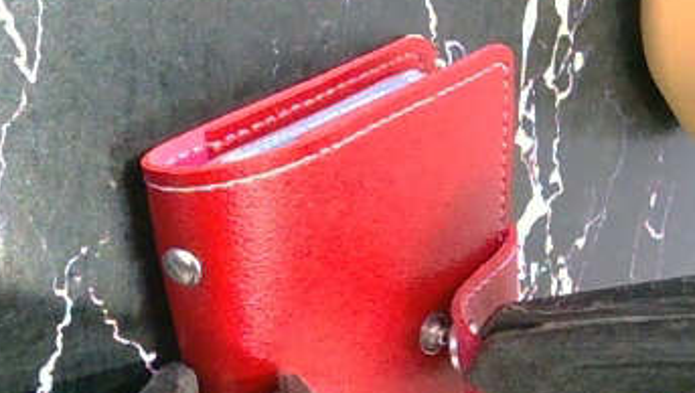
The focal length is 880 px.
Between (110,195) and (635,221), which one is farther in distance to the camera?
(635,221)

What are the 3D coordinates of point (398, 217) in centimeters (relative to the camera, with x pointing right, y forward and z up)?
(0.8, 15.4, -0.4)

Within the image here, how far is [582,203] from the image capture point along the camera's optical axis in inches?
9.75

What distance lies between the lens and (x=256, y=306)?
0.14 meters

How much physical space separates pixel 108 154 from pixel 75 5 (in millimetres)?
22

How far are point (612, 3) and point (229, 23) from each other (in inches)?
5.12

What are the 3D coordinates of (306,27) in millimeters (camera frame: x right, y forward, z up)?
(-8, 156, 29)

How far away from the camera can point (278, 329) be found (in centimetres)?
14.0

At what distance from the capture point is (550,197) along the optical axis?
0.23 metres

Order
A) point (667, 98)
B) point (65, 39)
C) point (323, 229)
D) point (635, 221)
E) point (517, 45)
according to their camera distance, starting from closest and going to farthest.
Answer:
point (65, 39) → point (323, 229) → point (517, 45) → point (667, 98) → point (635, 221)

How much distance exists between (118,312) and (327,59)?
0.06m

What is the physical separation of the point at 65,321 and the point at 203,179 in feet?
0.10

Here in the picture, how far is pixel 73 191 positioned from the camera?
0.12 m

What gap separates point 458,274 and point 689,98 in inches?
4.34

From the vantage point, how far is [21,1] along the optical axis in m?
0.11

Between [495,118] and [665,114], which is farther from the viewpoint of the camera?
[665,114]

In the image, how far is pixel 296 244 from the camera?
137 millimetres

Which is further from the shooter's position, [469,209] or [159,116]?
[469,209]

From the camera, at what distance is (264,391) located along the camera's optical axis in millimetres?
142

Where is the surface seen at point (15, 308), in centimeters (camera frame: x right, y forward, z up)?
(-4.8, 12.0, -1.6)

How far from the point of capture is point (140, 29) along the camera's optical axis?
130 millimetres

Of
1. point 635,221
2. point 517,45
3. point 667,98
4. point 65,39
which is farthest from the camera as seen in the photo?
point 635,221

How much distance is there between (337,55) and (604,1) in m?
0.10
